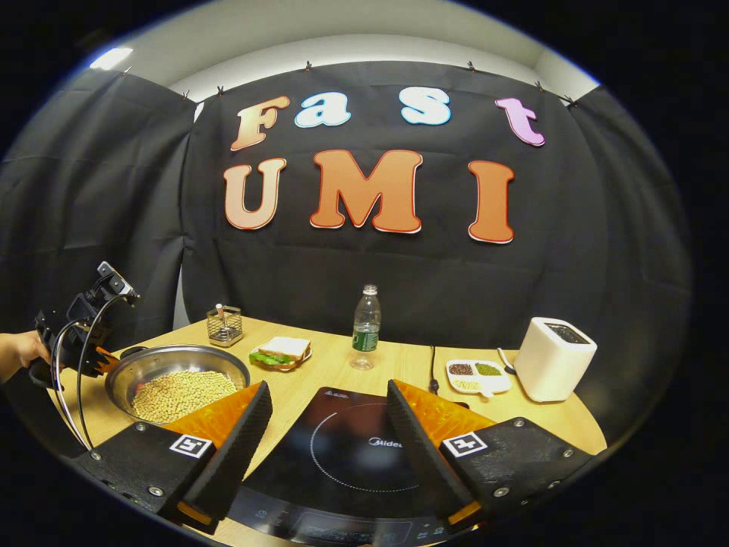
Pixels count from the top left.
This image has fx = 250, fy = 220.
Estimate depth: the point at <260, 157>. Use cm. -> 73.5 cm.
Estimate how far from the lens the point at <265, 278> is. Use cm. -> 84.1 cm.
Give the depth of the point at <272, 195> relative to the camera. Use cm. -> 74.8 cm.
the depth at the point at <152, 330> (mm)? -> 699 mm.
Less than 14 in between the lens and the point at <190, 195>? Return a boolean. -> False
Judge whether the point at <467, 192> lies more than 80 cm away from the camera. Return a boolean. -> False
